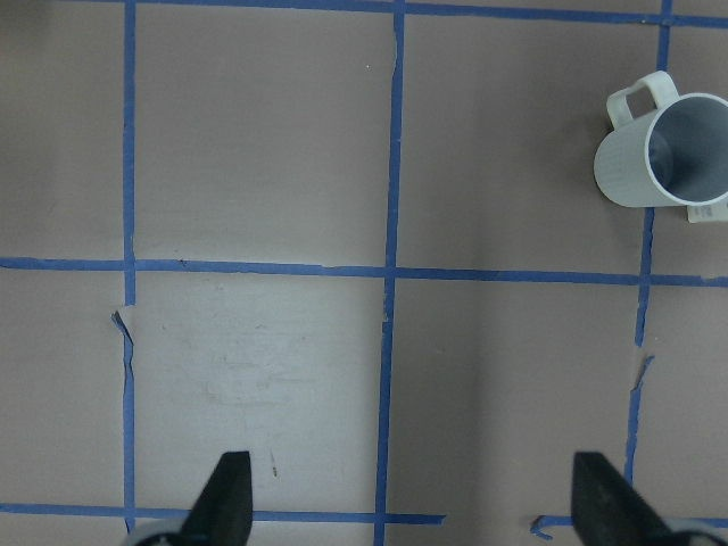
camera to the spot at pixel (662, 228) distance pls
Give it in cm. about 49.4 centimetres
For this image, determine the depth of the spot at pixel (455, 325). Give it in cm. about 49.6 centimetres
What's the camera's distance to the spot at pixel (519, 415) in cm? about 50.4 centimetres
